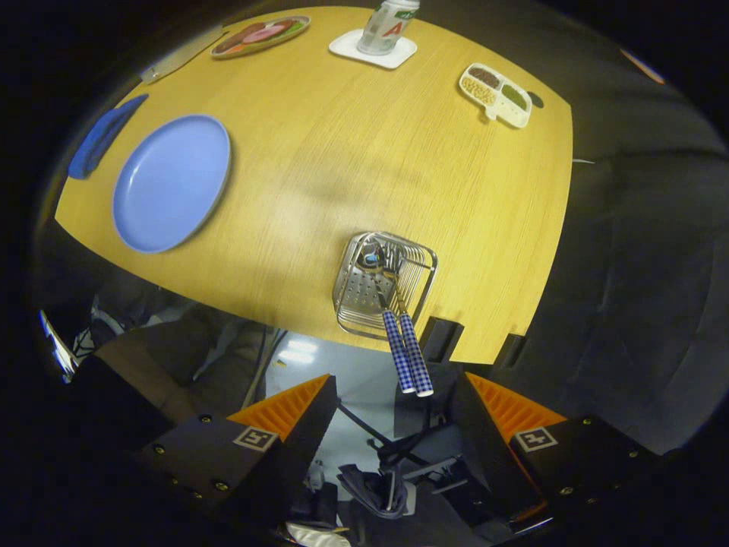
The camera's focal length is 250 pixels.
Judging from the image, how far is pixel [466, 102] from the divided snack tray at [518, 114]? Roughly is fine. Around 10 centimeters
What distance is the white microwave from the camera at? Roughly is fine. I'd need a view that shows the white microwave, and this one doesn't.
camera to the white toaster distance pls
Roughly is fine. The camera can't see the white toaster from here.
